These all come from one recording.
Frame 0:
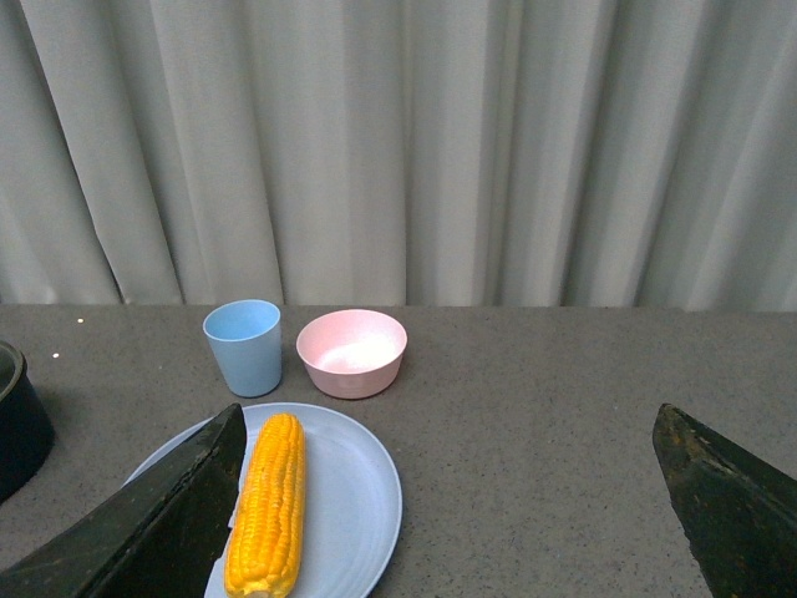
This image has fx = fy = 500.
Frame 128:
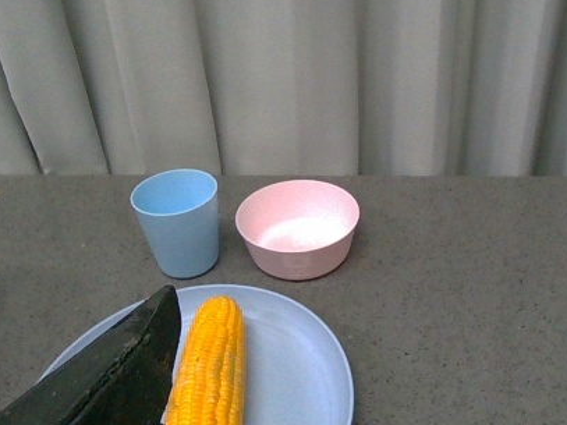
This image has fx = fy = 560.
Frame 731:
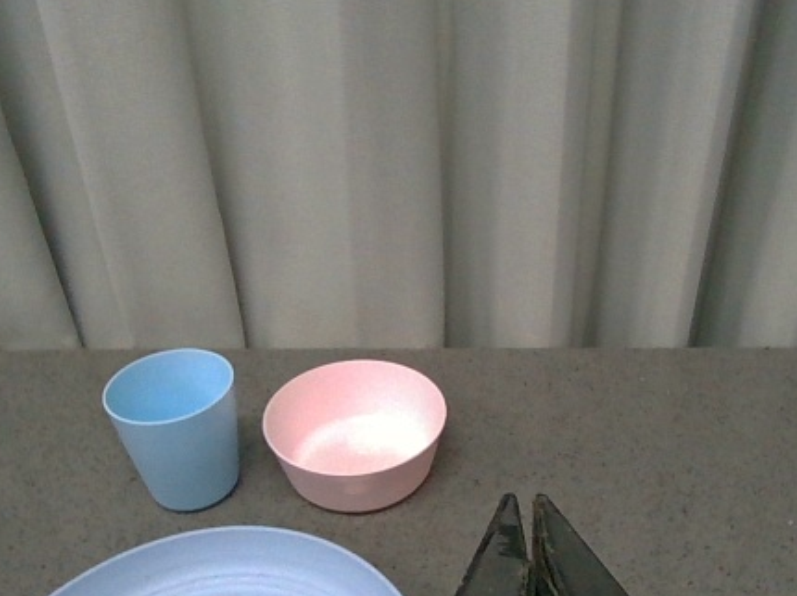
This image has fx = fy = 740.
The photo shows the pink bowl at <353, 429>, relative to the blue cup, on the right.
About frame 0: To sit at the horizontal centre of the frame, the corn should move right.
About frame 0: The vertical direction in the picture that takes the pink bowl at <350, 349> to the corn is down.
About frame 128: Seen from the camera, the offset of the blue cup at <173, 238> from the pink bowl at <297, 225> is 10cm to the left, 0cm down and 10cm back.
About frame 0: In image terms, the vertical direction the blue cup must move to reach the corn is down.
